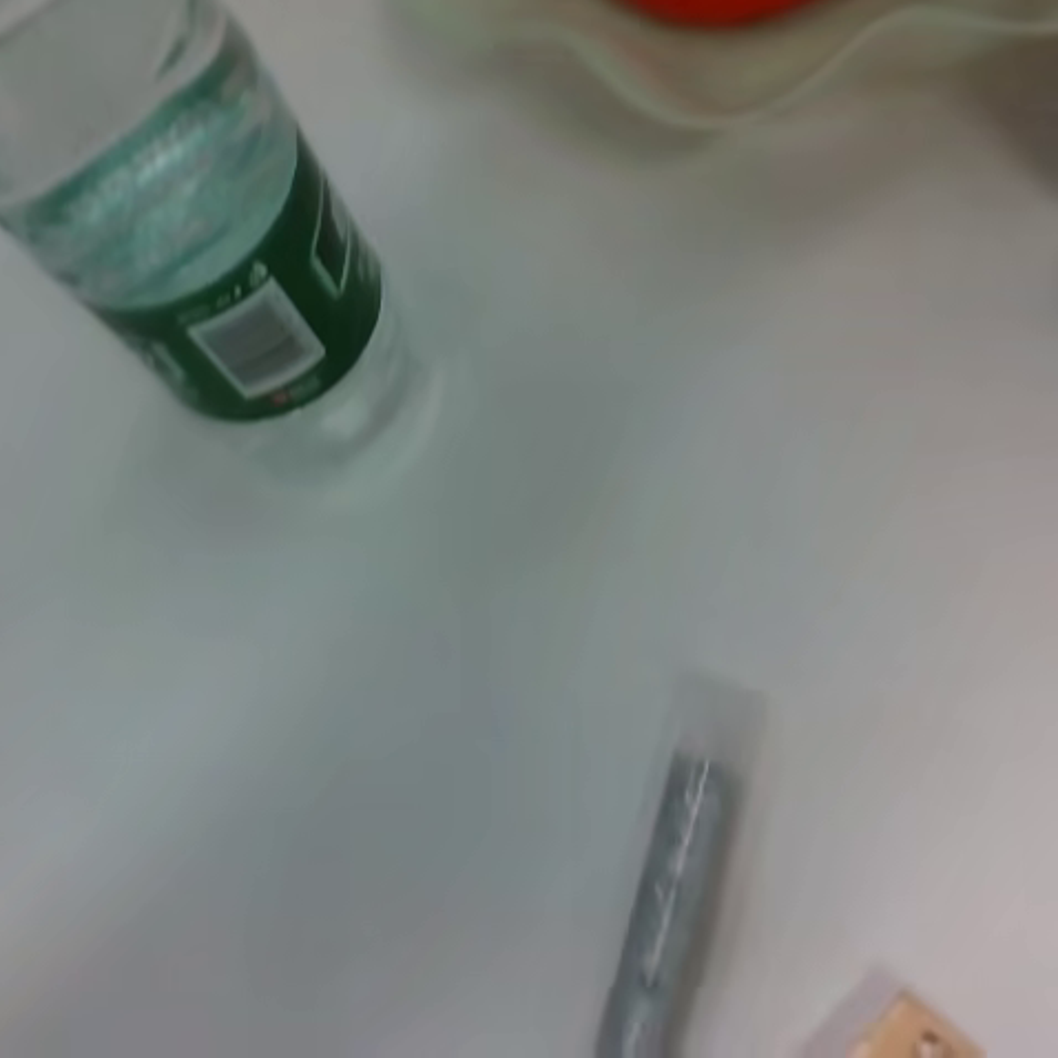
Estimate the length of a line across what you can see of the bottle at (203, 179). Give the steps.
Physical span ≈ 5.6 cm
Opposite edges: (49, 272), (294, 125)
Span in pixels = √((294 - 49)² + (272 - 125)²) = 286 px
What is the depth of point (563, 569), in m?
0.302
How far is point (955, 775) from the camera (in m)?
0.260
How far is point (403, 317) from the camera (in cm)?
34.4
